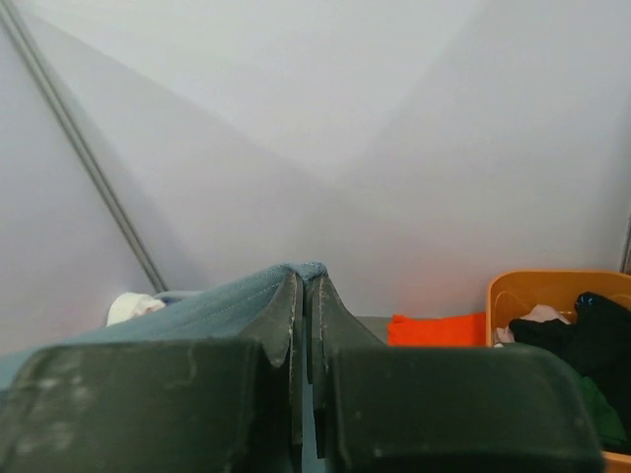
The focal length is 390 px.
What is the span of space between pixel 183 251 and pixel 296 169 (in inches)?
18.33

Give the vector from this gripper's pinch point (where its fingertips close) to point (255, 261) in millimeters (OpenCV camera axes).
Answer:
(-162, 51, 891)

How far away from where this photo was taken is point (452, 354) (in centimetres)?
3.4

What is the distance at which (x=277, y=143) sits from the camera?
81.9 cm

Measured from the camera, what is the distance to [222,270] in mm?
1102

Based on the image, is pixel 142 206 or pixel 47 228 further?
pixel 142 206

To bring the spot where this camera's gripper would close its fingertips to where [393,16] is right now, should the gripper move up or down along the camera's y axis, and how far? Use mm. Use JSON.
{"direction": "up", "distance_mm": 375}

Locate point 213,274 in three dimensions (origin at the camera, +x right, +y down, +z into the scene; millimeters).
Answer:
(-301, 112, 1123)

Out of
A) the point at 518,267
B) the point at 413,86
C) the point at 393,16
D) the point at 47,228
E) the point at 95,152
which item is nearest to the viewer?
the point at 393,16

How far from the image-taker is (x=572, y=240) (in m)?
0.746

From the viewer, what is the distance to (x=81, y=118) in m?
0.940

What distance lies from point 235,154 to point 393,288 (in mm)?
493

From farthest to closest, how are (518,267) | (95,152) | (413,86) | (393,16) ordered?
1. (95,152)
2. (518,267)
3. (413,86)
4. (393,16)

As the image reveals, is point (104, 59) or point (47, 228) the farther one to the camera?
point (47, 228)

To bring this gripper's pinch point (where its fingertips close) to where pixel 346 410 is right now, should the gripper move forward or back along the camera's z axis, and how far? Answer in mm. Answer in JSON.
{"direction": "back", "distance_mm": 115}

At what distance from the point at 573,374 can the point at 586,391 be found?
3.1 centimetres

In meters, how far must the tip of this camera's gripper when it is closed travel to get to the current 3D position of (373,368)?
0.117

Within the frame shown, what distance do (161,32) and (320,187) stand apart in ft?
1.456

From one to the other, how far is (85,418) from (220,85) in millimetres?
837

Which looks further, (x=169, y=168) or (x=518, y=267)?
(x=169, y=168)

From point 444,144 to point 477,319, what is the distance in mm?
410

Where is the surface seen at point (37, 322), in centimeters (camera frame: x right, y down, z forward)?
(-64.3, 20.0, 88.0)

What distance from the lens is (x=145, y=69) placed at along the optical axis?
0.812m

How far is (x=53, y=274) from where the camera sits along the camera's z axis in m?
0.914

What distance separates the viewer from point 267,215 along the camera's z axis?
3.076 feet

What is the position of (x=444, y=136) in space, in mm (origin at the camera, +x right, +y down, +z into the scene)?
(234, -183, 707)

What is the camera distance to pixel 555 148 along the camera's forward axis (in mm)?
661
